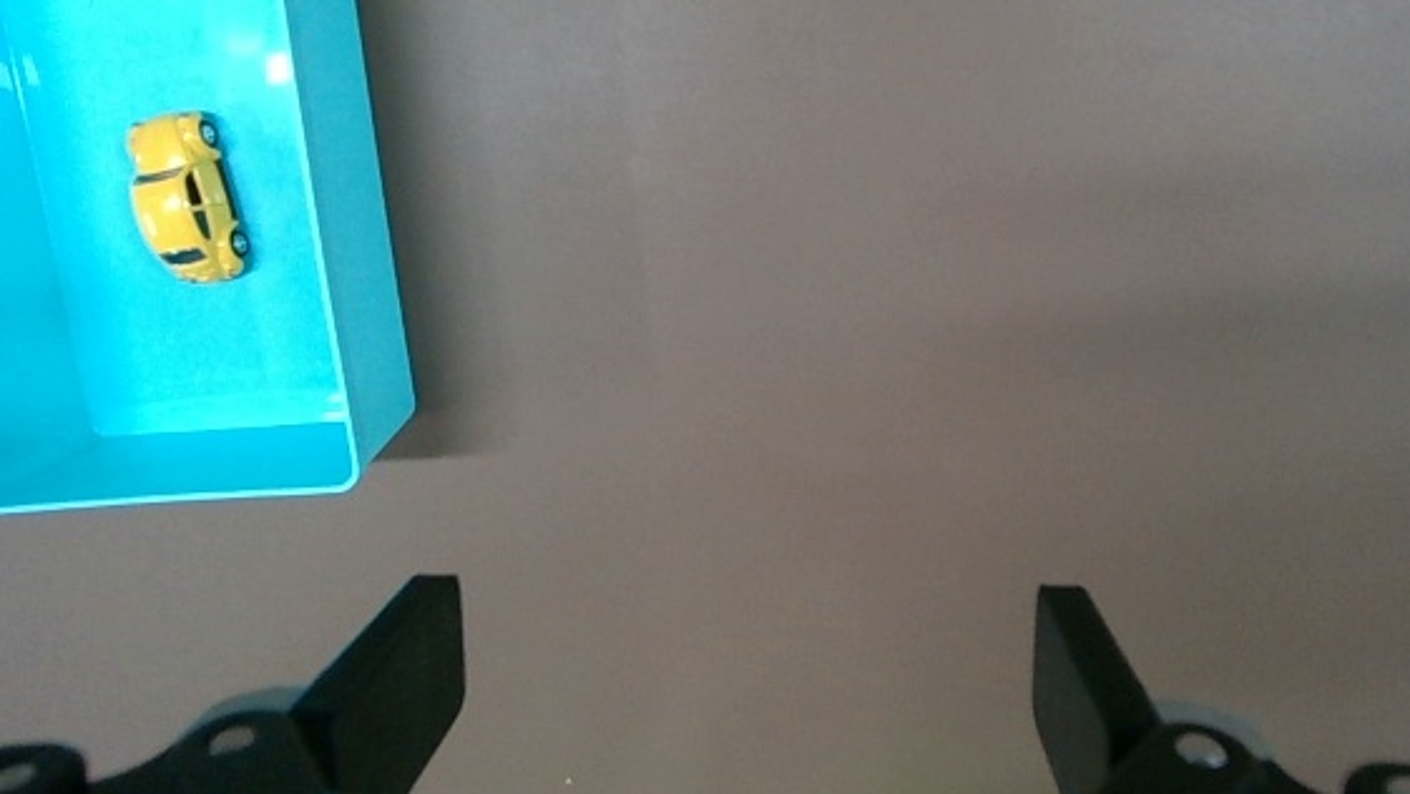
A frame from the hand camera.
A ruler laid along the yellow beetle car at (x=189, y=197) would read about 10.1 centimeters.
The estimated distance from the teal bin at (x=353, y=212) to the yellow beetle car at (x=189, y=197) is 11.1 centimeters.
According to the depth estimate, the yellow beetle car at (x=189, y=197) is 58.1 centimeters from the camera.
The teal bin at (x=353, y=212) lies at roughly 56.1 centimeters from the camera.
